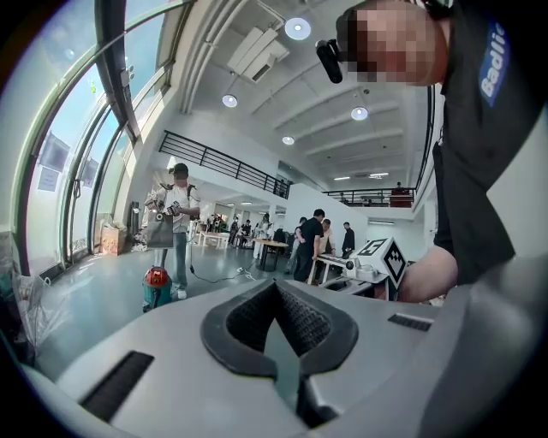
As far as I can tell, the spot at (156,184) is 12.7 ft from the camera.
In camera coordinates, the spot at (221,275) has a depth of 8.0 ft.
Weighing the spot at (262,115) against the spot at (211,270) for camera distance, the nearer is the spot at (211,270).
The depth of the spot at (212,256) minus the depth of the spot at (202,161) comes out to -1.8 ft.
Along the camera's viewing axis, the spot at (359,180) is 26.4 ft out.
